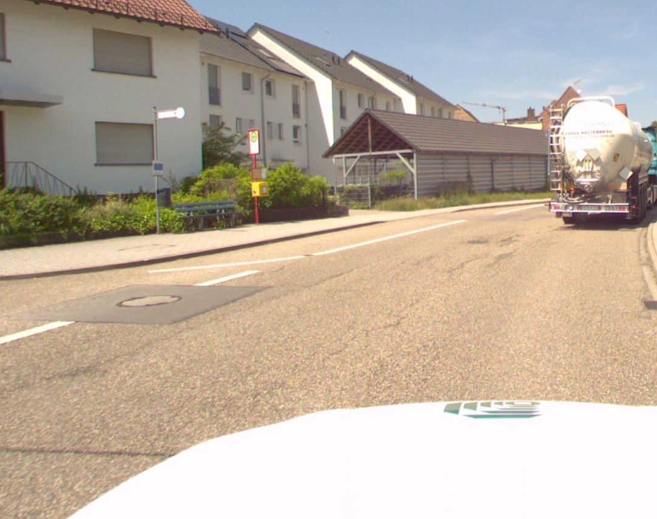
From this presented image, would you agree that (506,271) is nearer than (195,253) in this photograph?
Yes

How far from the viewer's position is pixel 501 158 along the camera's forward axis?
112 feet

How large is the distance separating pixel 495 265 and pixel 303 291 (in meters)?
3.55

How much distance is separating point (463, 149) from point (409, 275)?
73.5 feet

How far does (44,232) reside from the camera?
15.4 meters

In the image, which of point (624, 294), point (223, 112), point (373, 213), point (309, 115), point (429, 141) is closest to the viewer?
point (624, 294)

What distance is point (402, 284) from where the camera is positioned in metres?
8.90

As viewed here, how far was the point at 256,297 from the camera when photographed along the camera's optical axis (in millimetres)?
8467

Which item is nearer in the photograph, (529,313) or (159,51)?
(529,313)

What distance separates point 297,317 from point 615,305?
3692 mm

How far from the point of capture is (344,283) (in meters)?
9.15

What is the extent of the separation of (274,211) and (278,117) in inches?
794

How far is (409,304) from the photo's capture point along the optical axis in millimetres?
7359

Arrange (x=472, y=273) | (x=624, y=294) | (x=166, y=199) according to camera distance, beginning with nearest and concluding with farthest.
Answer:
(x=624, y=294) < (x=472, y=273) < (x=166, y=199)

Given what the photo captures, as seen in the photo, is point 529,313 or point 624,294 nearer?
point 529,313

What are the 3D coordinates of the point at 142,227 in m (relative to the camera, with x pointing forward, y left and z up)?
(17.02, 4.50, 0.92)

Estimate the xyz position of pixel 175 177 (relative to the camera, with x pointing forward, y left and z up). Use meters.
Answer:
(21.20, 4.70, 2.74)

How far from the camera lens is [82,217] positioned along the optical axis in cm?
1660

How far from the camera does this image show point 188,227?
58.9 feet

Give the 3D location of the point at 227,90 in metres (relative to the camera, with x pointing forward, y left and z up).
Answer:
(35.01, 5.32, 9.44)

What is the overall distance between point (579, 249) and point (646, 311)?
19.1ft

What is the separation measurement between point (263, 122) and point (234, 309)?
31.6 meters

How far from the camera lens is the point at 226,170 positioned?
20280 millimetres
